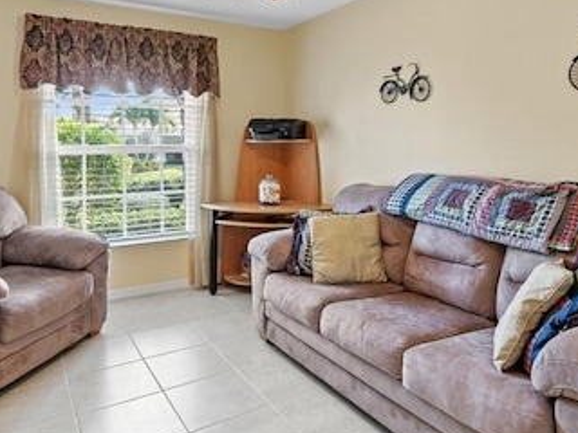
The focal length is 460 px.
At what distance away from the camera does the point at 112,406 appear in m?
2.45

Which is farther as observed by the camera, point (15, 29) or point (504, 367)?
point (15, 29)

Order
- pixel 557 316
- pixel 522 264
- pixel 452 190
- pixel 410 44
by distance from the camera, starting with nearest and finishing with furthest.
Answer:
1. pixel 557 316
2. pixel 522 264
3. pixel 452 190
4. pixel 410 44

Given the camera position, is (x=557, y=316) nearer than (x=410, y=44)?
Yes

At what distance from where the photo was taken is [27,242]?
3185 mm

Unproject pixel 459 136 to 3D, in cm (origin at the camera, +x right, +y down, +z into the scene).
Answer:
(109, -53, 290)

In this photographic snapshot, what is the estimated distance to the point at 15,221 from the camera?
3269 millimetres

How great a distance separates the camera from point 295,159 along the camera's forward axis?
14.7 ft

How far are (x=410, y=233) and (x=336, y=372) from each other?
0.94 meters

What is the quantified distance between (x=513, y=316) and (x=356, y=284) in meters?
1.09

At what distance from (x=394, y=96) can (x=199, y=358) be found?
7.29 feet

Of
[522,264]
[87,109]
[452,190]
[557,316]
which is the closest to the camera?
[557,316]

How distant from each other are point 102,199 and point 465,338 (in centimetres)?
304

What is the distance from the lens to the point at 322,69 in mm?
4078

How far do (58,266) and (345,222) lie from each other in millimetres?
1903

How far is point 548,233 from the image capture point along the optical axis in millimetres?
2104

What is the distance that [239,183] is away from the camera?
445 cm

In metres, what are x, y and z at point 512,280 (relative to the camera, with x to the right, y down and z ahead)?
(1.06, 0.28, 2.27)

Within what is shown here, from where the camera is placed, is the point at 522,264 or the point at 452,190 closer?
the point at 522,264

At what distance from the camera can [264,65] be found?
4.42m

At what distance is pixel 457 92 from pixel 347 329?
1641 mm

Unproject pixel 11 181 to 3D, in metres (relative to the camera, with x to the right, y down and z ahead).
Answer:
(-2.10, -0.29, 3.49)

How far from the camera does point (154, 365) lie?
2.87 meters
